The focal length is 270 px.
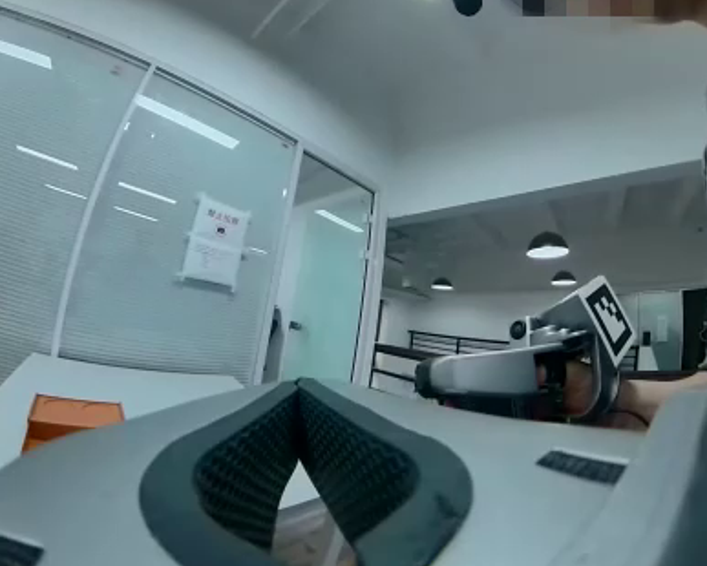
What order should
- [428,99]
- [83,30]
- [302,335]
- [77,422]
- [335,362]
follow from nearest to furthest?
[77,422], [83,30], [302,335], [335,362], [428,99]

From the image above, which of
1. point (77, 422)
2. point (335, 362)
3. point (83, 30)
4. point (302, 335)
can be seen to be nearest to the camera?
point (77, 422)

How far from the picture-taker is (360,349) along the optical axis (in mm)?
2289

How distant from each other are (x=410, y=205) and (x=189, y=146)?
1.82 meters

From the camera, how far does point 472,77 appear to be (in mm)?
2165

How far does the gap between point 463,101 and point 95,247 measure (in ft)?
9.82

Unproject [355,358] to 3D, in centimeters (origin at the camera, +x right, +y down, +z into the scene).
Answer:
(2.4, 62.7, 230.1)

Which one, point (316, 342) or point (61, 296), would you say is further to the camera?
point (316, 342)

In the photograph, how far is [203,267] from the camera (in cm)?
133.0

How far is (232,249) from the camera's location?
1.45 m

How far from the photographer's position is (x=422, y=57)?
2.05 metres

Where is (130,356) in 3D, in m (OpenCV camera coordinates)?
(-1.057, 0.405, 1.078)

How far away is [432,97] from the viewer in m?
2.43

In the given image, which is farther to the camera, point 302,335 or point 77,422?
point 302,335

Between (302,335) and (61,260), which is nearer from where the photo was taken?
(61,260)

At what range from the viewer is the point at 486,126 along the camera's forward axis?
203.8cm

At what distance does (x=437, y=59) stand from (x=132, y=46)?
96.80 inches

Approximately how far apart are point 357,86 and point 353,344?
2.35 metres

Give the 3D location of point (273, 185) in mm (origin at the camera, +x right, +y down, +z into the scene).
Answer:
(-506, -626, 1638)

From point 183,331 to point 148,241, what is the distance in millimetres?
502

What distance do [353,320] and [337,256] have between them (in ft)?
1.81

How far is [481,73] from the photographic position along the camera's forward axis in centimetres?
210.8

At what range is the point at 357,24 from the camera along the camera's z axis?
1.77 metres
